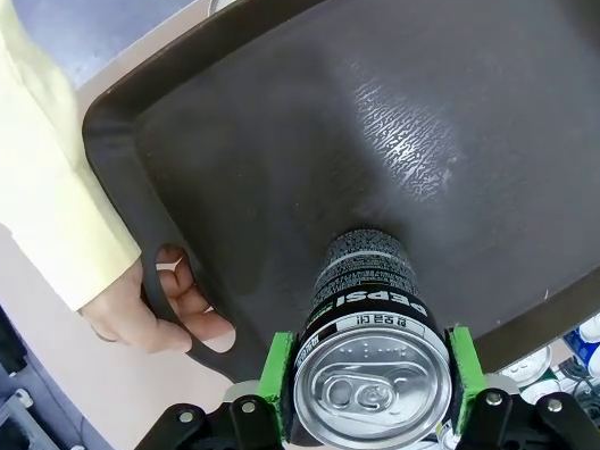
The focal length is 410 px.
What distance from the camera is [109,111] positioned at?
0.228 meters

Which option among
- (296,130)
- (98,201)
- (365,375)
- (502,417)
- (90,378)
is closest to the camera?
(502,417)

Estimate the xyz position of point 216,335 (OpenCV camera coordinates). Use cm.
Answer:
(-5.6, 7.4, 26.7)

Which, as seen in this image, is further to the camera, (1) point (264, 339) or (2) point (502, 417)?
(1) point (264, 339)

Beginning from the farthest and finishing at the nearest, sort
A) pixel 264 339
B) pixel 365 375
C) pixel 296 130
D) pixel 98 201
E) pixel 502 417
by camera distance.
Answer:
pixel 264 339 > pixel 296 130 > pixel 98 201 > pixel 365 375 > pixel 502 417

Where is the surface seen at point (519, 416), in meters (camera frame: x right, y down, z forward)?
(0.058, 0.050, 0.089)

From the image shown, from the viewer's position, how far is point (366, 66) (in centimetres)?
22.8

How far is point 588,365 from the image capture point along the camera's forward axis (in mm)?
303

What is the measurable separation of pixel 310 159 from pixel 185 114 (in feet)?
0.273

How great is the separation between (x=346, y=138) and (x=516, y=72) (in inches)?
4.61

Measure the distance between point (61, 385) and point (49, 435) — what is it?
1890mm

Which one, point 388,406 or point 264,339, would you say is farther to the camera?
point 264,339

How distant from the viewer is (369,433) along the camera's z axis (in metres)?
0.116

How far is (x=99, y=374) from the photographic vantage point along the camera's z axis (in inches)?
20.19

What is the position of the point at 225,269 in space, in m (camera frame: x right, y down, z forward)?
(-0.050, 0.030, 0.274)

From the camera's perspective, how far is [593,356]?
0.299 m

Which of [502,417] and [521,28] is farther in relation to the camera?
[521,28]

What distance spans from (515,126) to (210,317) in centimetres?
23.5

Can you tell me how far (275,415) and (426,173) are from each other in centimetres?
18.4

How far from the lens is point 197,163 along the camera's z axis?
25.3cm

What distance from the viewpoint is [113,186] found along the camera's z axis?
239 millimetres

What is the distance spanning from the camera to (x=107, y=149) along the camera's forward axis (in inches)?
9.28

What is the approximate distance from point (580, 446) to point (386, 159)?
0.196m
